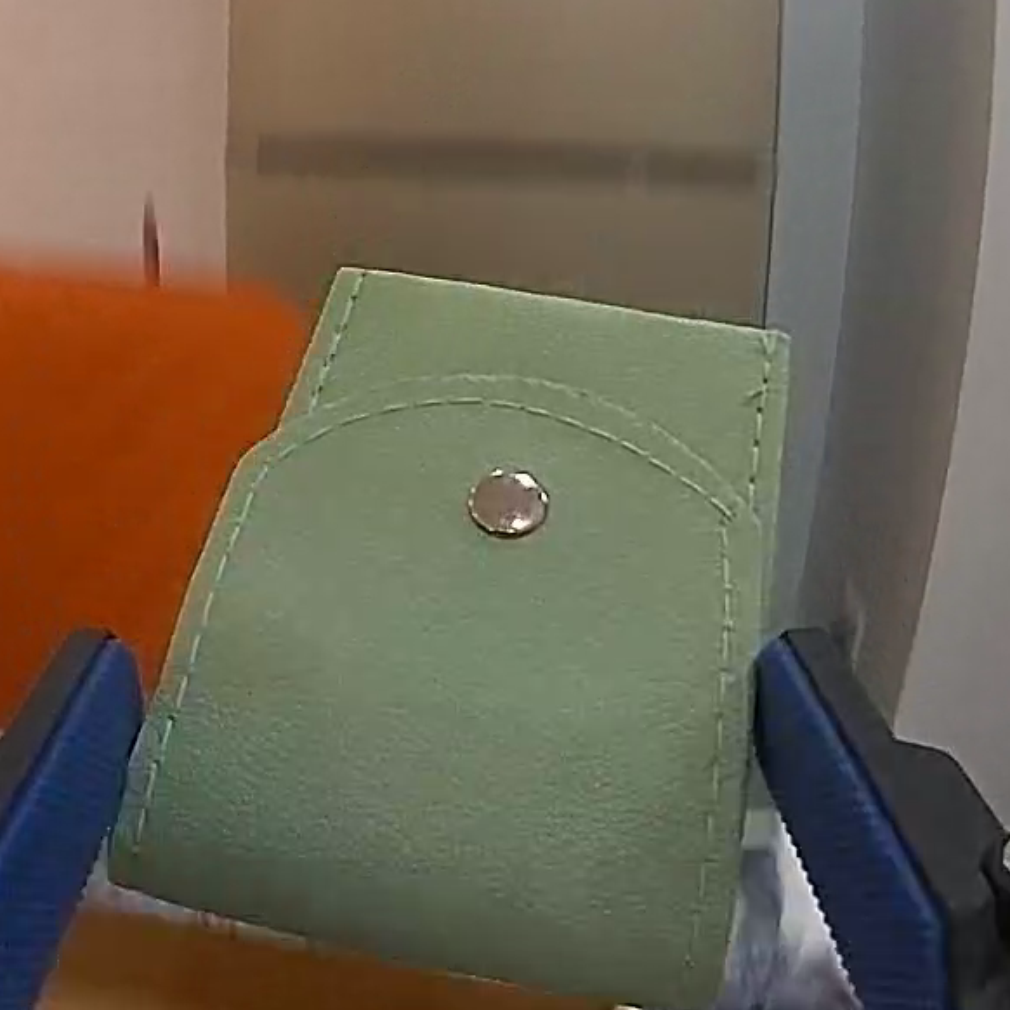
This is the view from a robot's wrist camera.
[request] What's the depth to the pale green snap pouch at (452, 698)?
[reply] Approximately 11.5 cm.
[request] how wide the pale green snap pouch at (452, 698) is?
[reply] Probably around 6.6 cm.
